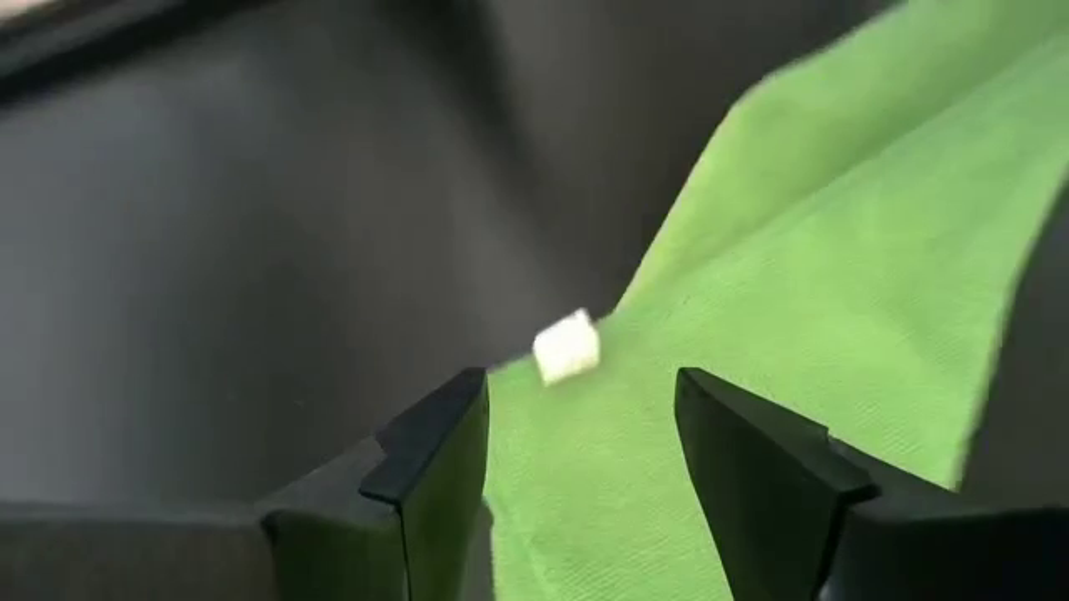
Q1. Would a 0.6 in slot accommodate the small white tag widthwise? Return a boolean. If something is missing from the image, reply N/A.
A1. false

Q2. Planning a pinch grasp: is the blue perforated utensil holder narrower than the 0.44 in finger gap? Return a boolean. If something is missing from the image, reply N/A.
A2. N/A

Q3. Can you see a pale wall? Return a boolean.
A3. false

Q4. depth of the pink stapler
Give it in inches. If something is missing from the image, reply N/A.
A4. N/A

